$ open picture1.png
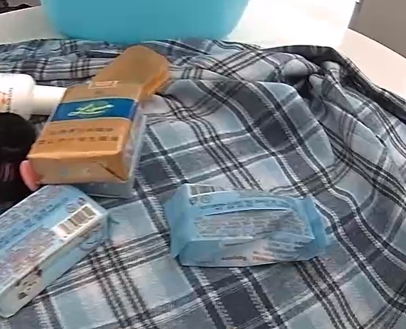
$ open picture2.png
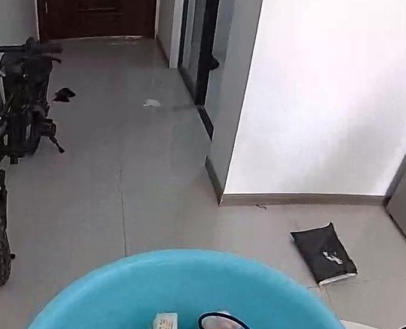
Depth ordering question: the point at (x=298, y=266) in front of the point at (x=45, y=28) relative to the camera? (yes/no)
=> yes
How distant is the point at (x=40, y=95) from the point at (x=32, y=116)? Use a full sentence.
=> The point at (x=32, y=116) and the point at (x=40, y=95) are 123 mm apart.
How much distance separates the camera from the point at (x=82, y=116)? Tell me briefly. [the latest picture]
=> The point at (x=82, y=116) sits 2276 mm from the camera.
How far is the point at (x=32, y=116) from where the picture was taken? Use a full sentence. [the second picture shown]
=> Relative to the camera, the point at (x=32, y=116) sits at a depth of 1595 mm.
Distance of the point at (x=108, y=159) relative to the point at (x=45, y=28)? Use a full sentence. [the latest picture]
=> The vector from the point at (x=45, y=28) to the point at (x=108, y=159) has a length of 2421 mm.
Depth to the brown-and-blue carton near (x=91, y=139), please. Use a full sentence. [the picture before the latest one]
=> The camera is separated from the brown-and-blue carton near (x=91, y=139) by 187 mm.
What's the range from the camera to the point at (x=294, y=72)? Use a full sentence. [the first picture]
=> The distance from the camera to the point at (x=294, y=72) is 306 mm.
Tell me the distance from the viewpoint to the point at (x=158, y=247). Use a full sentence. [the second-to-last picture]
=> The estimated depth of the point at (x=158, y=247) from the camera is 195 mm.
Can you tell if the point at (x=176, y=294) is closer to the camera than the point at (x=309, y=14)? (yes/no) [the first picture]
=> yes
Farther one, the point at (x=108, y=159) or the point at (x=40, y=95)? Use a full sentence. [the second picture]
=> Measured from the camera, the farther of the point at (x=108, y=159) and the point at (x=40, y=95) is the point at (x=108, y=159).
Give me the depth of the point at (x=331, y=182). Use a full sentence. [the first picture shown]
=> Looking through the camera, the point at (x=331, y=182) is about 259 mm away.
